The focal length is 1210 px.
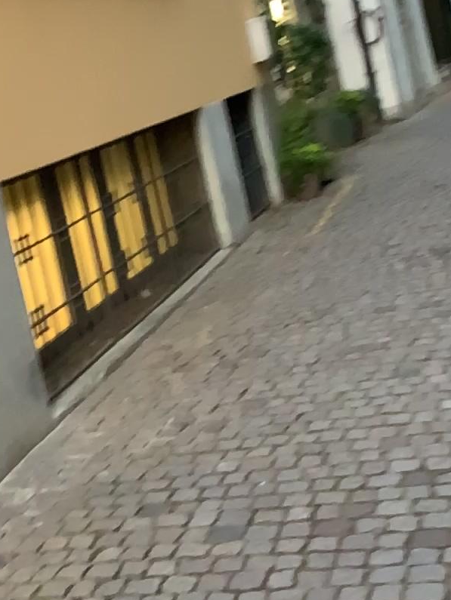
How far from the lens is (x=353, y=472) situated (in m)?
3.90

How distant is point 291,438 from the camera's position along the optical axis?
431 centimetres

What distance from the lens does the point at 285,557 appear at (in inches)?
133

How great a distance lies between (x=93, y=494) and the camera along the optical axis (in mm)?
4144

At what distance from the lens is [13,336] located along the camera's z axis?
489 cm
